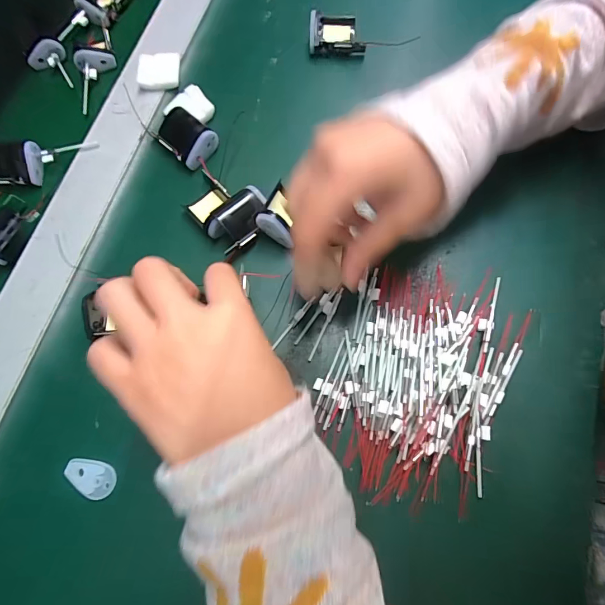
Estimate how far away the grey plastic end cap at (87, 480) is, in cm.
25.1
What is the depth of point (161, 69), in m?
0.335
